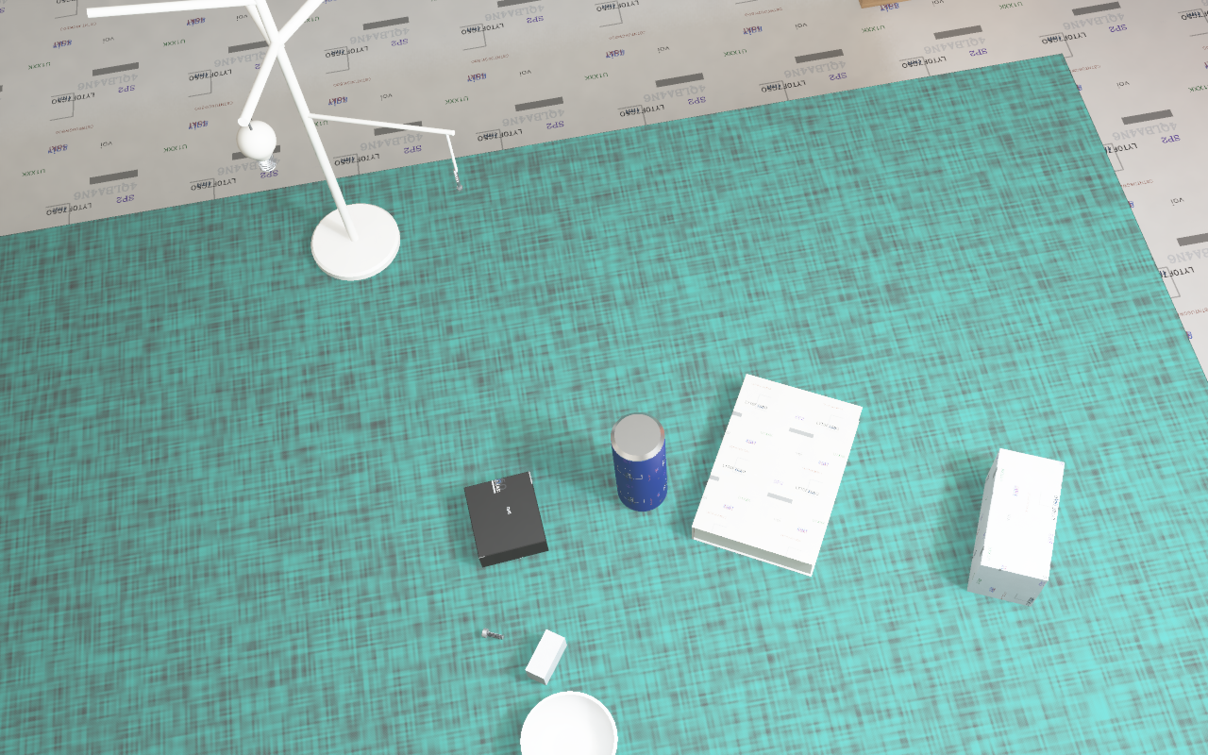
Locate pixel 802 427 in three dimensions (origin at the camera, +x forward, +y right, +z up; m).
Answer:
(1.395, 0.209, -0.052)

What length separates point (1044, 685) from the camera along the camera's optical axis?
128.4 centimetres

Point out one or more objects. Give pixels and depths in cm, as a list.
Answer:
- bulb (258,143): 121.9 cm
- block (545,657): 130.3 cm

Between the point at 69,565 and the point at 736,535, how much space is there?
70.5 centimetres

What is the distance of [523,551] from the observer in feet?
4.48

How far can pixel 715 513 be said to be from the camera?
1.35 m

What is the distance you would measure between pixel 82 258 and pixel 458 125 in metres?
1.01

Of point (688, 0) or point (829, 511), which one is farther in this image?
point (688, 0)

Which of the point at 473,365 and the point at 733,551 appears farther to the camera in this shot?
the point at 473,365

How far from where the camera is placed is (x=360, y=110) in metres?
2.52

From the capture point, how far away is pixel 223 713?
1.32 metres

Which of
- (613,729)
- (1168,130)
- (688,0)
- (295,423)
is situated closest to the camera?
(613,729)

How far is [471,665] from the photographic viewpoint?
1.33 m

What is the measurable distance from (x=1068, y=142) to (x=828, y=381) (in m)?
0.44

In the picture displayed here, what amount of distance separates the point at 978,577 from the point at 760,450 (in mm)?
251

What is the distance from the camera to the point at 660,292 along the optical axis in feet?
5.00

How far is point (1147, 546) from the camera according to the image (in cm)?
134.4

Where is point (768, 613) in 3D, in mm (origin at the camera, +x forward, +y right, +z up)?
(1335, 166, -238)
